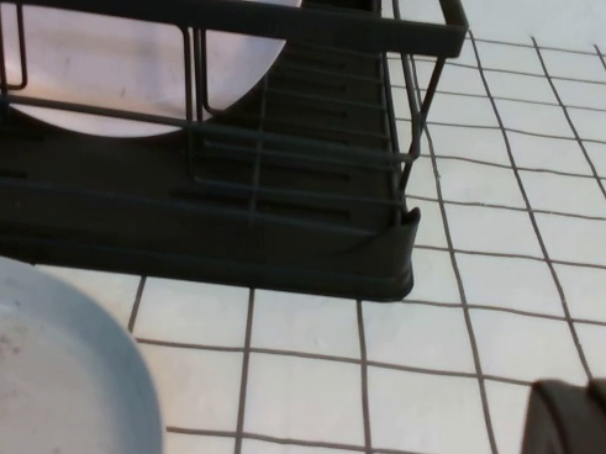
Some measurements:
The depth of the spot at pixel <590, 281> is 41 cm.
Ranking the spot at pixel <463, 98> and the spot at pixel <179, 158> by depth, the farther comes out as the spot at pixel <463, 98>.
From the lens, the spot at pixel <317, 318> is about 35 cm away.
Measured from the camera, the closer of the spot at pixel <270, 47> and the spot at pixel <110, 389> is the spot at pixel <110, 389>.
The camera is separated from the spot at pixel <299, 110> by 44 cm.
